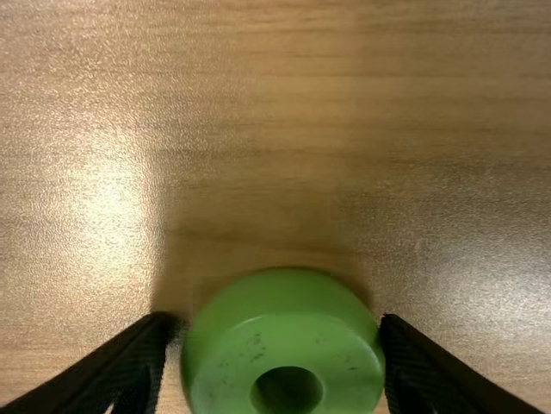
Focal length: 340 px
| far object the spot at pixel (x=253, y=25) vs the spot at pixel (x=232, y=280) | the spot at pixel (x=232, y=280) |
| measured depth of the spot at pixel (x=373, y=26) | 3 inches |
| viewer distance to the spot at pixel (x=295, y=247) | 4 inches |
